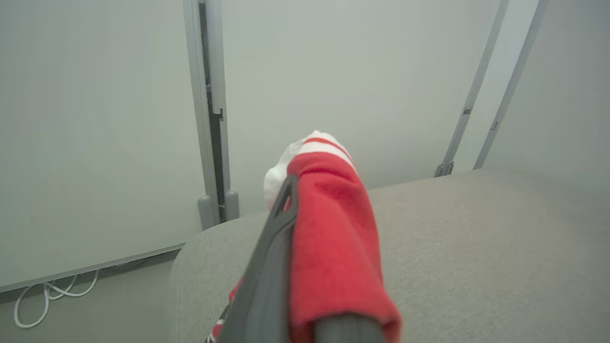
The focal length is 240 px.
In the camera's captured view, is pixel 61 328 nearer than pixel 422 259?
No

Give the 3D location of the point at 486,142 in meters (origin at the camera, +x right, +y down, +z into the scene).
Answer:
(0.782, -0.120, 0.966)

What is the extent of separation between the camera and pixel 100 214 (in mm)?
596

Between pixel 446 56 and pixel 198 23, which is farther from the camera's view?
pixel 446 56

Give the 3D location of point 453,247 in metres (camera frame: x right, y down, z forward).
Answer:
(0.257, 0.131, 0.390)

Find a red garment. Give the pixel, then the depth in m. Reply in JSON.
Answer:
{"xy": [334, 247], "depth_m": 0.064}

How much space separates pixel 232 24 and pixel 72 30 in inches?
12.28

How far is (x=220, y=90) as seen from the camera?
0.593 meters

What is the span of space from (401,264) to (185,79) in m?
0.594

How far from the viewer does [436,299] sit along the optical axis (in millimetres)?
303

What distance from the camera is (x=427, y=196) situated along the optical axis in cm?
54.2

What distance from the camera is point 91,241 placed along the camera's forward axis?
2.022 ft

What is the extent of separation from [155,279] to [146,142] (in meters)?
0.439

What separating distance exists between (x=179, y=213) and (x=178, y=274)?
38.2 cm

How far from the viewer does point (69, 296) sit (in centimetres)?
63.5

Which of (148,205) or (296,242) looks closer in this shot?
(296,242)

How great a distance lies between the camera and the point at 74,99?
472 mm

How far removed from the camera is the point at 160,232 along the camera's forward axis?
69.8cm
